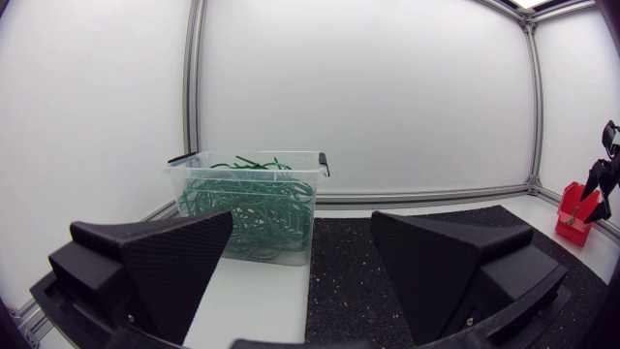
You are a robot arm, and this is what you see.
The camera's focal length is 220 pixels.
**Question:** How far is the spot at pixel [425, 116] from me, looking through this camera?
**Answer:** About 22.8 in

**Question:** In this picture, how far from the camera is the spot at pixel [358, 173]?
**Answer:** About 24.7 in

**Question:** From the camera, how far is the spot at pixel [431, 103]?
**Answer:** About 22.5 in

